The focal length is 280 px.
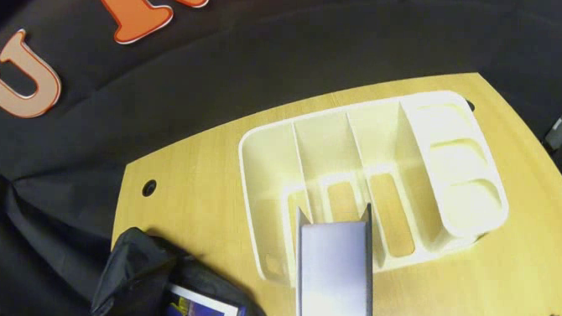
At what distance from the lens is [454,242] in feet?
0.921

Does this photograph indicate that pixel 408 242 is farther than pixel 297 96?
No

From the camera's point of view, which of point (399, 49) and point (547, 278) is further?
point (399, 49)

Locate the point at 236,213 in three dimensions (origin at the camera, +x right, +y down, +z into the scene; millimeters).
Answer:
(-92, 126, 540)

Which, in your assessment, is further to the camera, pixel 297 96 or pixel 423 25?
pixel 297 96

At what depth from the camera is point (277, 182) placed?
0.501m

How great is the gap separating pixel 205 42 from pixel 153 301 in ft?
1.785

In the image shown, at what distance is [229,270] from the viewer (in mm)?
469

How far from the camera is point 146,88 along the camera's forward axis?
52.8 cm

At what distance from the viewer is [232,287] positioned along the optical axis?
0.425 meters

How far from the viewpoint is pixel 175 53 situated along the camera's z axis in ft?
1.526

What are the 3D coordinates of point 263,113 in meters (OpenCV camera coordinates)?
(-0.046, -0.131, 0.691)

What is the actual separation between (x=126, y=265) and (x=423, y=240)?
1.936 ft

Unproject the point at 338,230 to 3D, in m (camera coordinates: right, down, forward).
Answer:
(0.025, 0.035, 0.110)

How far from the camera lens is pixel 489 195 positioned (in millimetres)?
261

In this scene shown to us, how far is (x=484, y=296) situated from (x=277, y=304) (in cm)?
35.6

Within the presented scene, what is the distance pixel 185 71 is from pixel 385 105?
39.8cm

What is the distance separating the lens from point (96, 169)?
0.745 metres

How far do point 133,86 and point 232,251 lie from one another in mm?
454

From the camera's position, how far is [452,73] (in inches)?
22.68

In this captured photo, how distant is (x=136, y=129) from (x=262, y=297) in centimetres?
55.5
